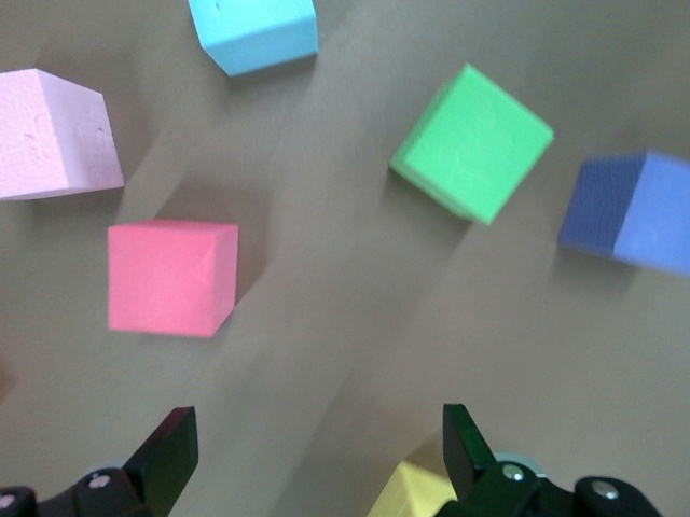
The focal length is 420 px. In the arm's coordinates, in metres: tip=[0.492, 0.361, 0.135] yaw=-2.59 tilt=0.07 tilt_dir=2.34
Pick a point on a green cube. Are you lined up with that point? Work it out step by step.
Green cube: at (473, 143)
Where the gripper would land: (327, 308)
Gap right in the picture: about 0.082 m
Gap up in the picture: about 0.109 m
Picture right, in the arm's axes = (cos(yaw), sin(yaw)) = (cos(-2.59), sin(-2.59)) = (-0.852, -0.524)
Picture up, in the arm's axes = (-sin(yaw), cos(yaw)) = (0.524, -0.852)
Move = gap right * picture right + gap up * picture up = 0.082 * (-0.852, -0.524) + 0.109 * (0.524, -0.852) = (-0.013, -0.136) m
New position = tip + move = (0.492, 0.361) + (-0.013, -0.136) = (0.479, 0.225) m
Length of the move = sqrt((-0.013)^2 + (-0.136)^2) = 0.137 m
Lined up (within 0.02 m)? 0.137 >= 0.02, so no
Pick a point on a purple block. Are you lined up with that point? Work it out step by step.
Purple block: at (631, 210)
Where the gripper would land: (327, 308)
Gap right in the picture: about 0.178 m
Gap up in the picture: about 0.071 m
Picture right, in the arm's axes = (cos(yaw), sin(yaw)) = (cos(-2.59), sin(-2.59)) = (-0.852, -0.524)
Picture up, in the arm's axes = (-sin(yaw), cos(yaw)) = (0.524, -0.852)
Move = gap right * picture right + gap up * picture up = 0.178 * (-0.852, -0.524) + 0.071 * (0.524, -0.852) = (-0.114, -0.154) m
New position = tip + move = (0.492, 0.361) + (-0.114, -0.154) = (0.378, 0.207) m
Length of the move = sqrt((-0.114)^2 + (-0.154)^2) = 0.192 m
Lined up (within 0.02 m)? 0.192 >= 0.02, so no
